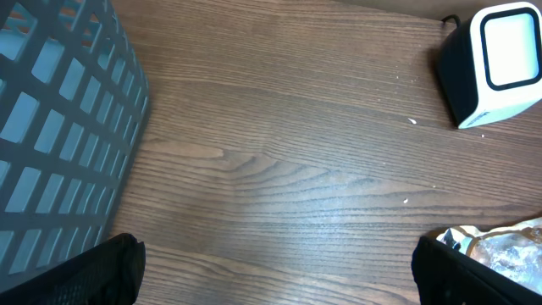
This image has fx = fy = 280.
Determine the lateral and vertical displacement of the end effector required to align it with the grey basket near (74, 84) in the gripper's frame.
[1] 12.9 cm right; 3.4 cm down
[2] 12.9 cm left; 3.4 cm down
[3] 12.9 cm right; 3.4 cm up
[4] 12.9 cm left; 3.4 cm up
[4] 12.9 cm left; 3.4 cm up
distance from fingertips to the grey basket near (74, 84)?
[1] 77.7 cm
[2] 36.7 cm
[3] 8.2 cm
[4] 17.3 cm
[4] 17.3 cm
